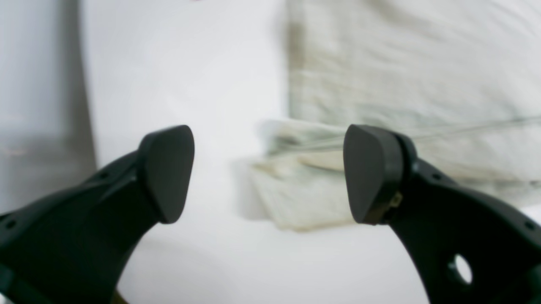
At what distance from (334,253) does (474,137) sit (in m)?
0.163

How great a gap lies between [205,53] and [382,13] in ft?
0.579

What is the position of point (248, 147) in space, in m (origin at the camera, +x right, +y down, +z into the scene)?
(-0.028, -0.007, 0.241)

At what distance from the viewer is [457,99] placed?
0.671 feet

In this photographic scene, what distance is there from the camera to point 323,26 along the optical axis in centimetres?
21.8

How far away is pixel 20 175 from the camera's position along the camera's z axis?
1.138 feet

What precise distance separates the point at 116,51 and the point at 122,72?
2.7 centimetres

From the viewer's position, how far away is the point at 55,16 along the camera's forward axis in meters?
0.293

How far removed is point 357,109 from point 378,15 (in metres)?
0.086

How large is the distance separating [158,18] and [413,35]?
0.863 ft

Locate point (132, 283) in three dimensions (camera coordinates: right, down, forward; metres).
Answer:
(-0.178, 0.162, 0.284)

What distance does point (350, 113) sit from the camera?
0.222m

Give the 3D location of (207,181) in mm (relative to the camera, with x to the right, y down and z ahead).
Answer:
(-75, 30, 254)

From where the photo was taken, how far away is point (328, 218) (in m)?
0.225

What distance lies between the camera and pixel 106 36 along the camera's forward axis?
0.267m

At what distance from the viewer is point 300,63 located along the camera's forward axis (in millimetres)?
226

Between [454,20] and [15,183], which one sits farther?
[15,183]

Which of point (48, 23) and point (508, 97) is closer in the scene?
point (508, 97)

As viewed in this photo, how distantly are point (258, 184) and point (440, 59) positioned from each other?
0.679 feet

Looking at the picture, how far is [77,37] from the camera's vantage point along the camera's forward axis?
0.288 meters
